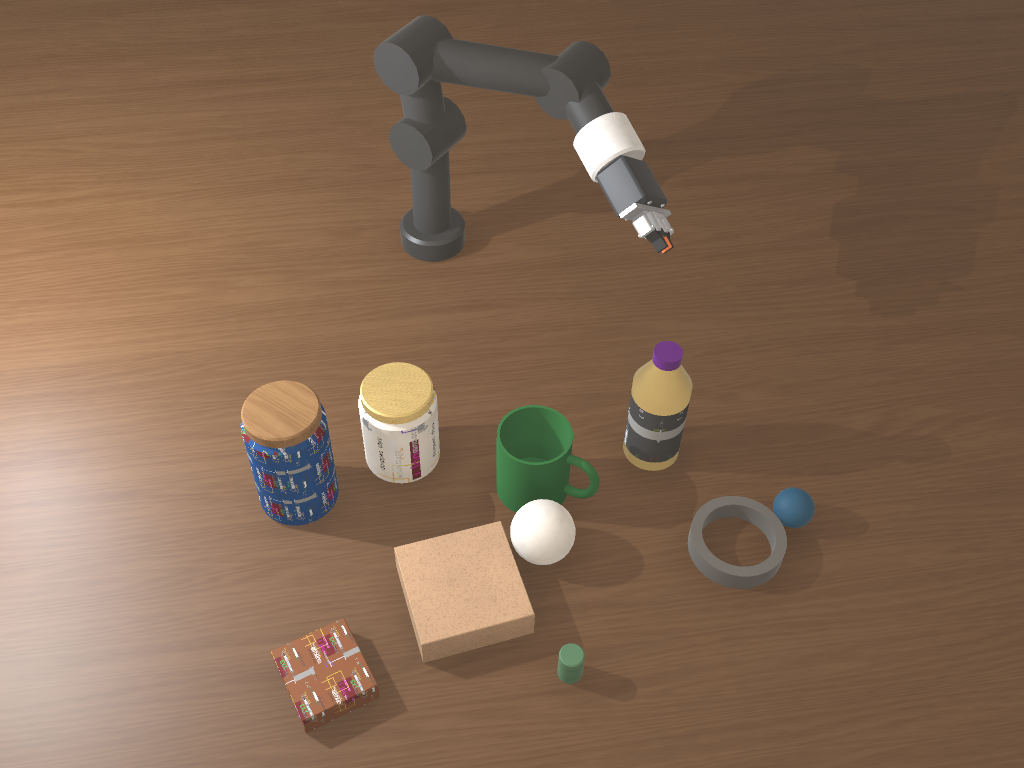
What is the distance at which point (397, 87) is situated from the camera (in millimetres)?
1254

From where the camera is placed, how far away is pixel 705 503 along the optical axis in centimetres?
116.0

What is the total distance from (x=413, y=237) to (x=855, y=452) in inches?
23.80

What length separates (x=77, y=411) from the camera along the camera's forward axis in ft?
4.131

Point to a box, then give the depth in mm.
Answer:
(325, 675), 1022 mm

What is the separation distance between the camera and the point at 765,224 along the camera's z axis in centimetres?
149.4

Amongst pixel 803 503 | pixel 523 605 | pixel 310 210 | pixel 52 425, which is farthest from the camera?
pixel 310 210

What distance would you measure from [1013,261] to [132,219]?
1177 mm

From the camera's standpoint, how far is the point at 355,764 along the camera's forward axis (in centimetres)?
99.5

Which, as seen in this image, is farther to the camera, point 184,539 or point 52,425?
point 52,425

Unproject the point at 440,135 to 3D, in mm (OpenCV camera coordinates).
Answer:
(-85, -294, 1299)

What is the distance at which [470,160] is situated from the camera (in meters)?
1.576

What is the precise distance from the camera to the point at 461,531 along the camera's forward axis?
3.661 feet

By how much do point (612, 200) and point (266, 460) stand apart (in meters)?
0.475

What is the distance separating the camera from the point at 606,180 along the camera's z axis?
4.028ft

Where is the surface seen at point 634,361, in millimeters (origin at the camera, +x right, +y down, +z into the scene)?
(148, -27, 1325)

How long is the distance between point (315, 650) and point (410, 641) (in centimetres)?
9.4

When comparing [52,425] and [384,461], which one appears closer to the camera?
[384,461]
